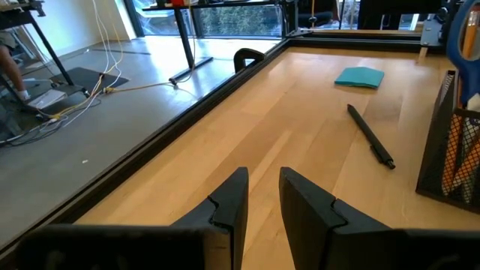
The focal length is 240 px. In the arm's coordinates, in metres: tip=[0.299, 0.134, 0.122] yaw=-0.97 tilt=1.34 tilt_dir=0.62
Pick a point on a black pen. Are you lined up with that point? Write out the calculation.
Black pen: pixel (369, 135)
Spot straight below the gripper: below the image
Gap right in the image ≈ 0.148 m
Gap up in the image ≈ 0.189 m
Image right, in the arm's axes = (cos(yaw), sin(yaw)) = (cos(-0.97), sin(-0.97)) = (0.565, -0.825)
Image up, in the arm's axes = (-sin(yaw), cos(yaw)) = (0.825, 0.565)
Move = gap right × image right + gap up × image up = 0.148 × (0.565, -0.825) + 0.189 × (0.825, 0.565) = (0.240, -0.015) m
Goal = tip + move = (0.299, 0.134) + (0.240, -0.015) = (0.539, 0.119) m
Distance to move = √(0.240² + (-0.015)²) = 0.240 m
Lined up (within 0.02 m)? 0.240 ≥ 0.02, so no
